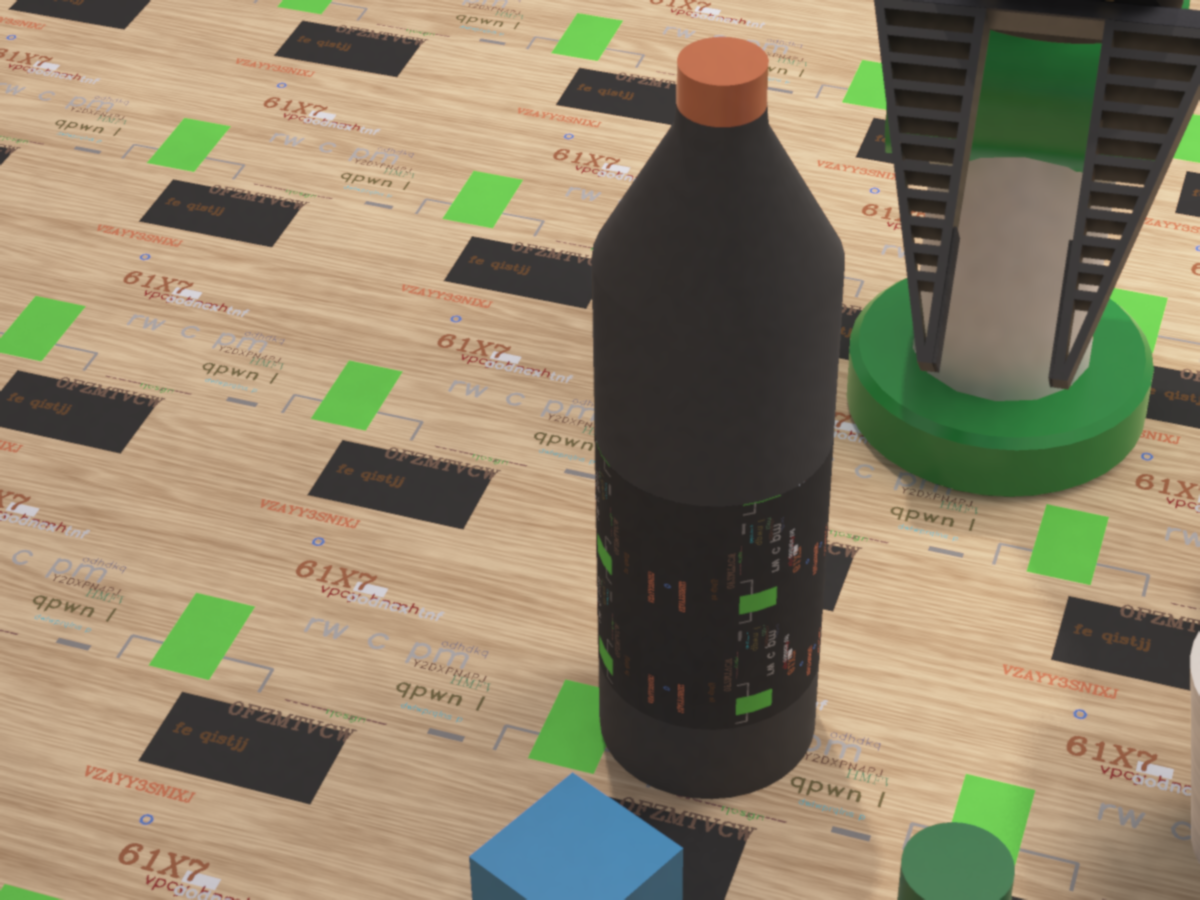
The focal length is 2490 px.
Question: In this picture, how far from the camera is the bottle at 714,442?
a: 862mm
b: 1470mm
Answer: a

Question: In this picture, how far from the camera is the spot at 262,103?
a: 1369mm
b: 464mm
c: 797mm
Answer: a

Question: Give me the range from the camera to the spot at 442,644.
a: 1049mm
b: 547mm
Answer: a

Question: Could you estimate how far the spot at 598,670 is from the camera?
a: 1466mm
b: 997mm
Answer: b

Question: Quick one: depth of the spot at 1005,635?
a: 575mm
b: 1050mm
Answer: b

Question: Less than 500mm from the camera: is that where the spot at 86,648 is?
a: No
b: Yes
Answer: a

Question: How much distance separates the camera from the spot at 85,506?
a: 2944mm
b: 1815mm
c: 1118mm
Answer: c

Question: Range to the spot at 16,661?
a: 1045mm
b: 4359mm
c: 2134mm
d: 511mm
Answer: a

